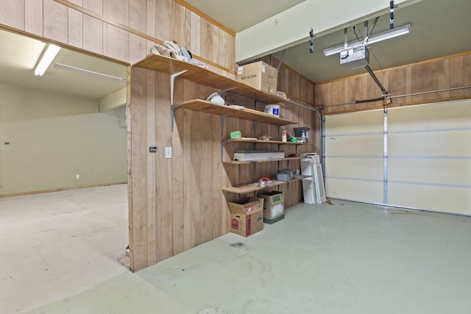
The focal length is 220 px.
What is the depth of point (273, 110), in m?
3.533
